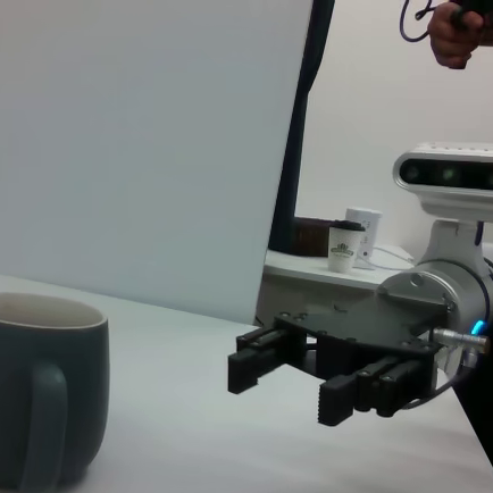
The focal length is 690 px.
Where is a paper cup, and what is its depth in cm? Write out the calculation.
Location: (344, 243)
Opposite edges: (329, 241), (357, 250)
Size in the image = sqrt((357 - 329)^2 + (250 - 241)^2) = 29 px
Actual size ≈ 7.9 cm
Depth = focal length * actual size / size in the image = 690 * 7.9 / 29 = 188.0 cm
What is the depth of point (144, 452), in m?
0.471
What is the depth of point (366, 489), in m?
0.470
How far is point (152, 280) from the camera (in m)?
0.917
